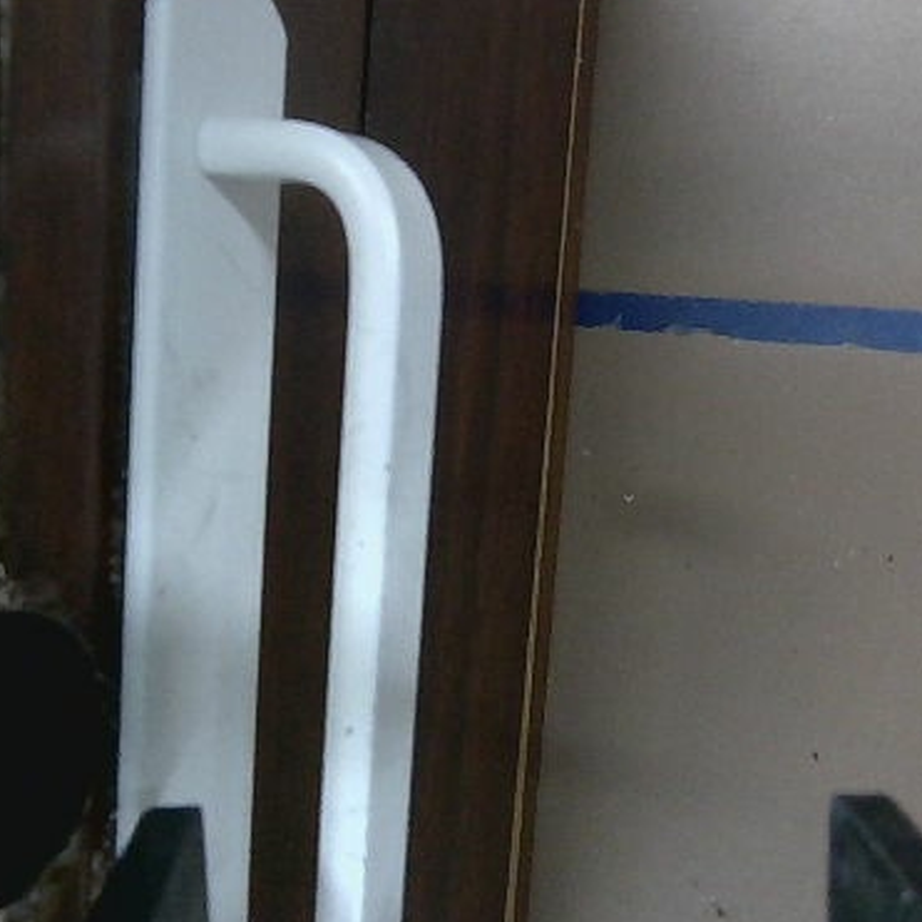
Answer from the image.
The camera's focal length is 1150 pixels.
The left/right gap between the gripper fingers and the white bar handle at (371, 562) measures 1.9 centimeters left.
